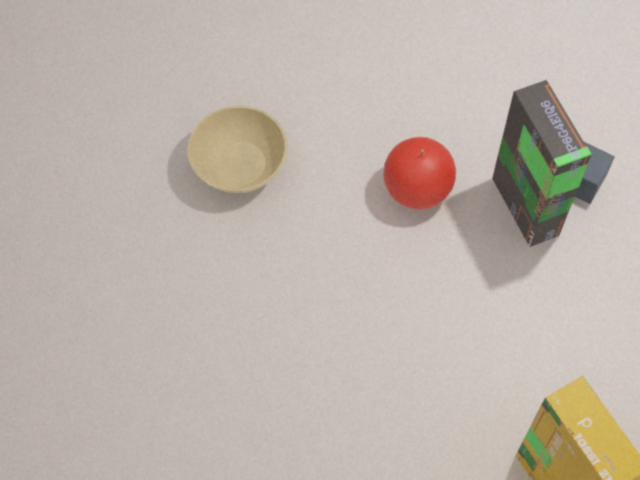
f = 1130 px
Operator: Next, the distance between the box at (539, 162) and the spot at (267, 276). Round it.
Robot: 1 ft
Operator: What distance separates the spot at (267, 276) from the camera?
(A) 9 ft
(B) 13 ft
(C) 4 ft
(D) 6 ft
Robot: (C) 4 ft
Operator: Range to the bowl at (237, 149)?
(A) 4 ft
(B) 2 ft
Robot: (A) 4 ft
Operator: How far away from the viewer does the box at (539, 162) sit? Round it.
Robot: 4 ft
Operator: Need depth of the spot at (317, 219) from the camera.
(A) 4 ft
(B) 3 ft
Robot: (A) 4 ft
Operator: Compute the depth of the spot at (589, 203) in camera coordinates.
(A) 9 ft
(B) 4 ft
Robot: (B) 4 ft
